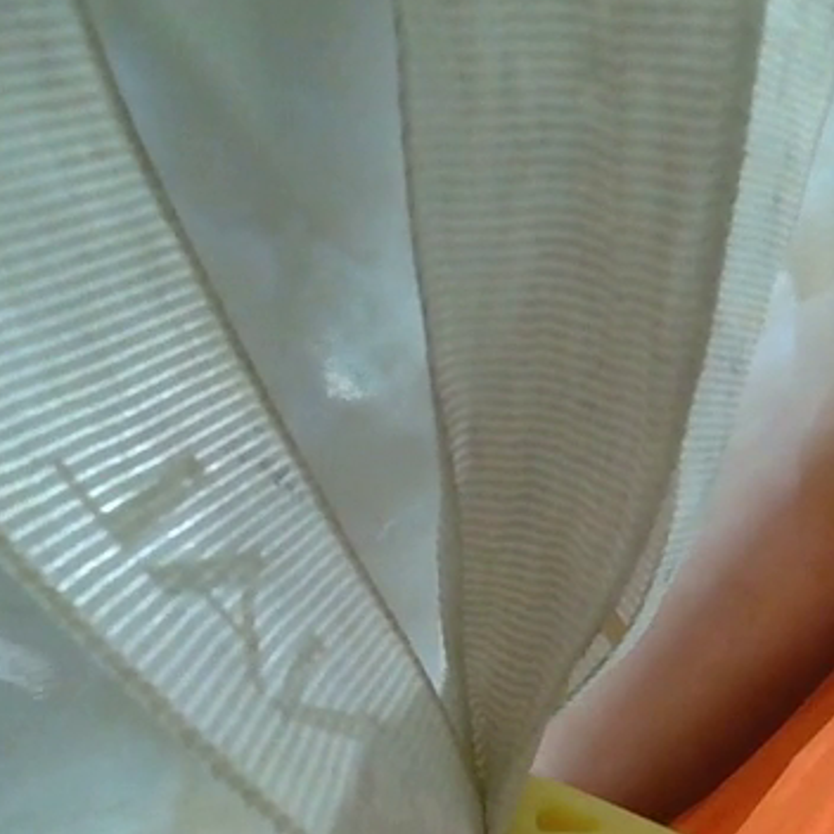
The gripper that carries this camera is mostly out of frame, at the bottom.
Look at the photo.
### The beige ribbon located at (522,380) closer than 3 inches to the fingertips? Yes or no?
yes

